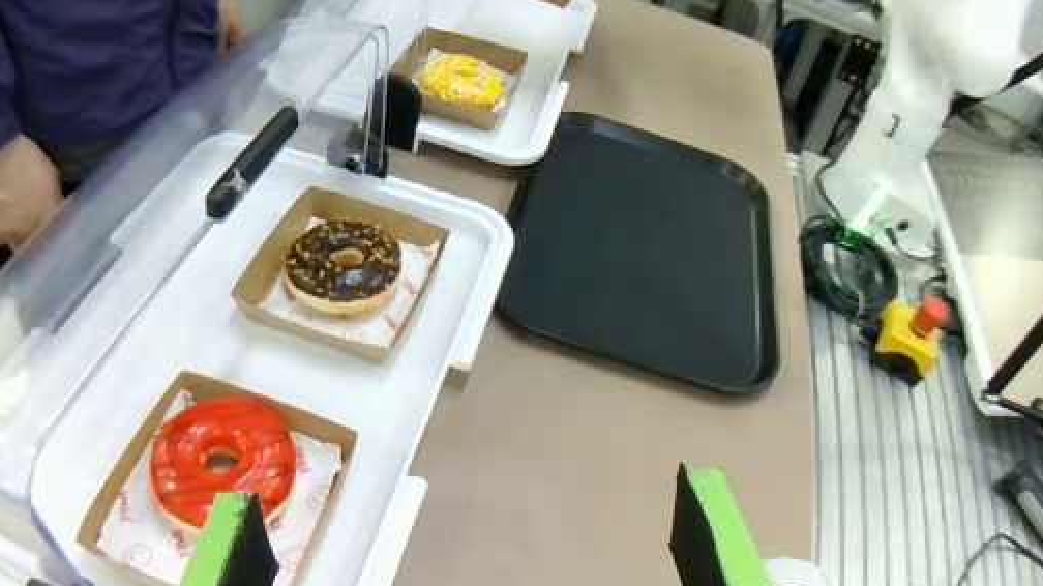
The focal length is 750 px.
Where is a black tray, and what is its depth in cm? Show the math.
Position in the image: (646, 243)
Edges: (509, 206), (772, 294)
Apparent size = √((772 - 509)² + (294 - 206)²) = 277 px
Physical size ≈ 27.0 cm
Distance = focal length × physical size / apparent size = 750 × 27.0 / 277 = 73.1 cm
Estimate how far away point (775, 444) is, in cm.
55.7
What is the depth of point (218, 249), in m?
0.605
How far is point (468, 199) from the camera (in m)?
0.658
